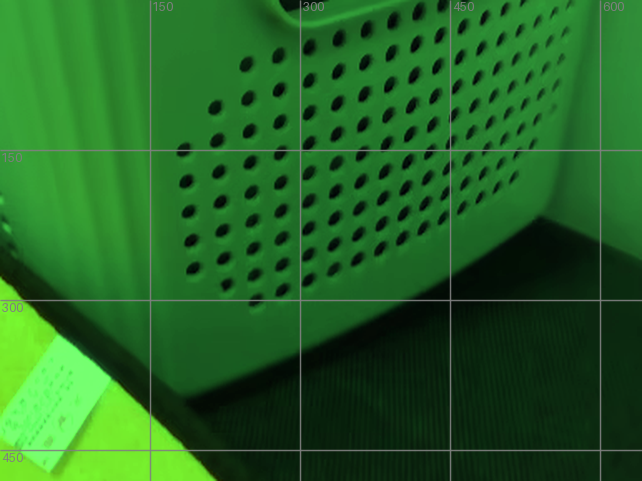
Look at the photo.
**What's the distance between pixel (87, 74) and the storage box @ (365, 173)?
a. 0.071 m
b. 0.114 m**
b

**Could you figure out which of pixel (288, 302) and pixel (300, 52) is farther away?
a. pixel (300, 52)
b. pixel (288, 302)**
b

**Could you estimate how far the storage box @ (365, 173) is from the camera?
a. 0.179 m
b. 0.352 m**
b

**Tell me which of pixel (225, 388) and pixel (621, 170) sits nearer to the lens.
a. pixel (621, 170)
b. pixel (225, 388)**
b

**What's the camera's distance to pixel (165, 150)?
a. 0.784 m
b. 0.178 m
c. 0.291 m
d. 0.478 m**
c

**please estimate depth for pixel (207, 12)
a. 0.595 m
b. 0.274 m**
b

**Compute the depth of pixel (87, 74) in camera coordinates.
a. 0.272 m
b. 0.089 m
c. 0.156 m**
a

